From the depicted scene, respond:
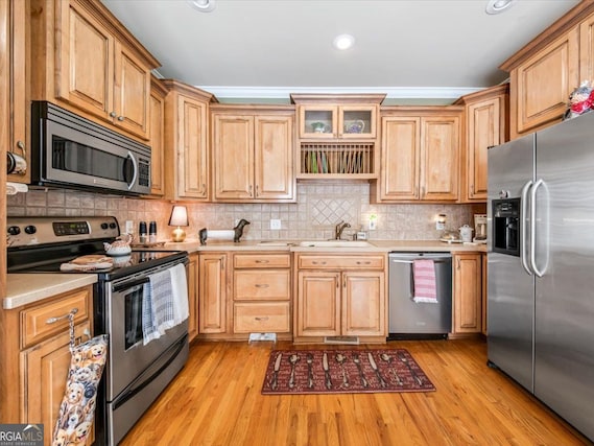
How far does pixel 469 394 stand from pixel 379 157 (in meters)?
2.16

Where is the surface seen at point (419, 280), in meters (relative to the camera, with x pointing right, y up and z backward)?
(1.13, -0.53, -2.68)

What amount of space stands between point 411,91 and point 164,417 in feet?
11.9

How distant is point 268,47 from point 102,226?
6.31 feet

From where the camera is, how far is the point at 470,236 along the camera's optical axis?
3.05 meters

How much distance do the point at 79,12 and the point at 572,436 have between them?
11.5ft

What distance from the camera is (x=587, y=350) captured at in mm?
1428

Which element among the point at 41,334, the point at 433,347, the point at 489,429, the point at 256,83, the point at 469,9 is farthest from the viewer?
the point at 256,83

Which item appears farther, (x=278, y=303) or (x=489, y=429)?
(x=278, y=303)

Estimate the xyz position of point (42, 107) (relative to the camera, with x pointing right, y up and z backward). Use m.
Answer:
(-1.23, 0.56, -1.51)

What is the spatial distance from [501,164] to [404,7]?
4.18 feet

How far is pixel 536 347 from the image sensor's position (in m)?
1.75

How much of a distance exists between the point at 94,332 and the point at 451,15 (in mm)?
2910

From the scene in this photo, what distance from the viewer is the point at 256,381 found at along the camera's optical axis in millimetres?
2151

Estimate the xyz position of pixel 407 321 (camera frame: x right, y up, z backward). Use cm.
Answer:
(105, -93, -276)

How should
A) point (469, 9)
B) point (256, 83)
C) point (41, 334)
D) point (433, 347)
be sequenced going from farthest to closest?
1. point (256, 83)
2. point (433, 347)
3. point (469, 9)
4. point (41, 334)

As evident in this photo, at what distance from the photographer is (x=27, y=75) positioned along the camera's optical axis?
4.96 ft

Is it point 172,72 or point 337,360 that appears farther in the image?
point 172,72

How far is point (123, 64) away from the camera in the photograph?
80.8 inches

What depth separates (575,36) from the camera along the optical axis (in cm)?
186

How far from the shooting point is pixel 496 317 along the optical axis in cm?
213

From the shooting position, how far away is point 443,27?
2.18 metres
